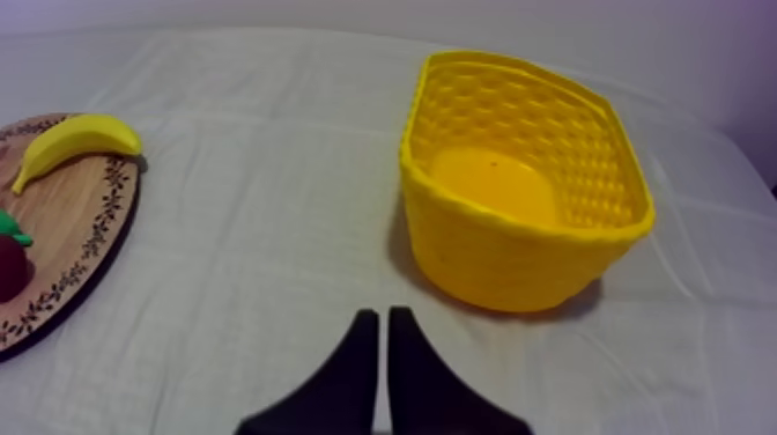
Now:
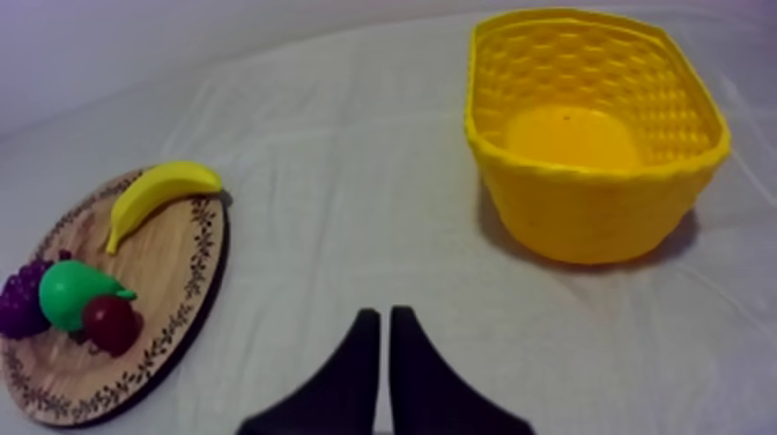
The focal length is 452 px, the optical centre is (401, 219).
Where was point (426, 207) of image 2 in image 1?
[338, 220]
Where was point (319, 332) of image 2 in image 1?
[210, 322]
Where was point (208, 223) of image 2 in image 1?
[119, 186]
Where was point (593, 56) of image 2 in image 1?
[536, 111]
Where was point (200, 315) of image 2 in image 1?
[93, 278]
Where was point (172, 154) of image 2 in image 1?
[100, 106]
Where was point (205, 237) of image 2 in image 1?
[113, 199]
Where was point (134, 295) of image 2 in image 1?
[30, 242]
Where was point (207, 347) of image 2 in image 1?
[94, 313]
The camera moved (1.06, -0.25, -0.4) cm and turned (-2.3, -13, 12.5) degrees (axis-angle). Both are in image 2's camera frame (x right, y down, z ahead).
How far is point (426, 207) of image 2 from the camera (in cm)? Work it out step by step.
In image 1: (338, 220)
Lens distortion: small
Corrected for the turn = (338, 220) rotated by (2.3, 13, -12.5) degrees = (440, 204)
Disparity in x = 440 - 426 = 14 px
Pixels from centre = 440 - 401 = 39 px
Depth = (focal length * move right - pixels from centre * move ahead) / disparity = (452 * 1.06 - 39 * (-0.4)) / 14 = (479.12 - (-15.6)) / 14 = 494.72 / 14 = 35.3 cm
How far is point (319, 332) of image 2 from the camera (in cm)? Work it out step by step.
In image 1: (210, 322)
Lens distortion: too large to triangulate
Depth by eye ≈ 29.6 cm
